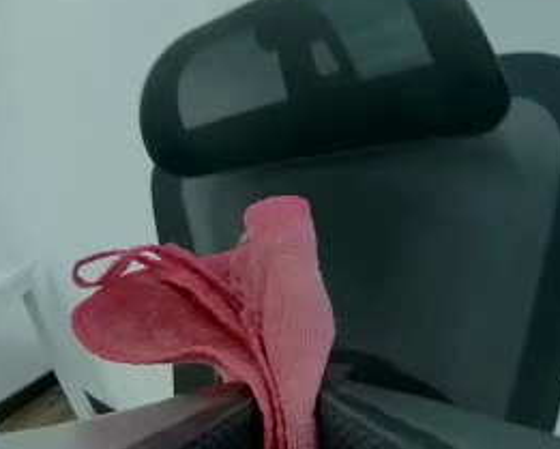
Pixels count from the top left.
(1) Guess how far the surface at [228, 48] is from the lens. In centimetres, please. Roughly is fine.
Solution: 31 cm
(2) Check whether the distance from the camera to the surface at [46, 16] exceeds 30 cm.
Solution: yes
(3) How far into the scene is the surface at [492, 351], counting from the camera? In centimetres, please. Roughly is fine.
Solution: 25 cm
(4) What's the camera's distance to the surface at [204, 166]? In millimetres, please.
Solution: 368 mm
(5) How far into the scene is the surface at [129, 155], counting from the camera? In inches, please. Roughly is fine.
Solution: 25 in
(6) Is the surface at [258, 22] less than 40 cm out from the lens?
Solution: yes
